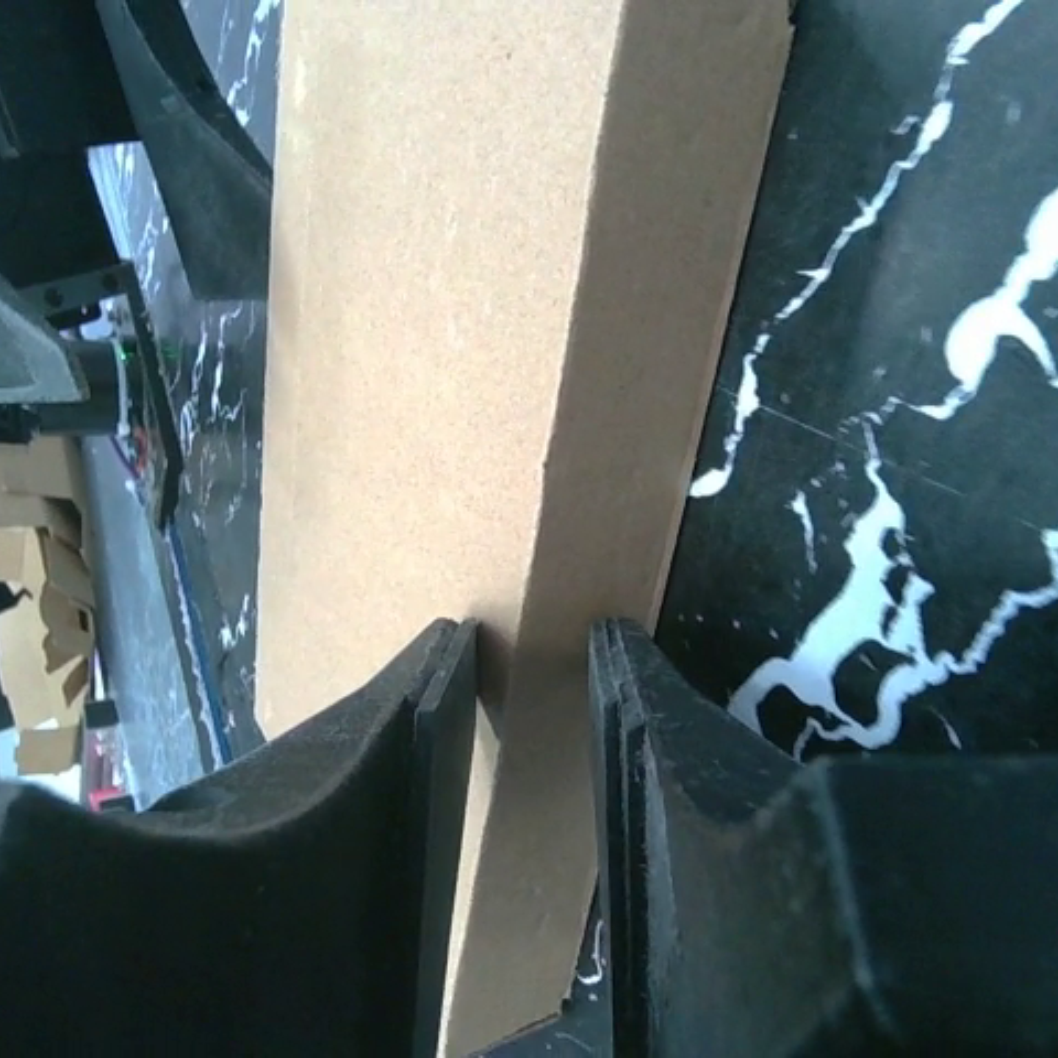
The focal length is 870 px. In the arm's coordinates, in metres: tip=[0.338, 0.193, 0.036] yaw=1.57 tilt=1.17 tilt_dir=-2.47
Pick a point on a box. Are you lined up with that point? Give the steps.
Box: pixel (519, 181)
Where the gripper would land if lowered straight down: (639, 621)
Error right in the picture ≈ 0.015 m, ignoring height (the point only appears left of the landing spot because of the viewpoint)
Error up in the picture ≈ 0.069 m
Picture right, in the arm's axes = (cos(yaw), sin(yaw)) = (cos(1.57), sin(1.57)) = (0.001, 1.000)
Picture up, in the arm's axes = (-sin(yaw), cos(yaw)) = (-1.000, 0.001)
Move = error right × picture right + error up × picture up = 0.015 × (0.001, 1.000) + 0.069 × (-1.000, 0.001) = (-0.069, 0.015) m
Target = tip + move = (0.338, 0.193) + (-0.069, 0.015) = (0.269, 0.208) m
Distance to move = √((-0.069)² + 0.015²) = 0.071 m
Lined up (within 0.02 m)? 0.071 ≥ 0.02, so no
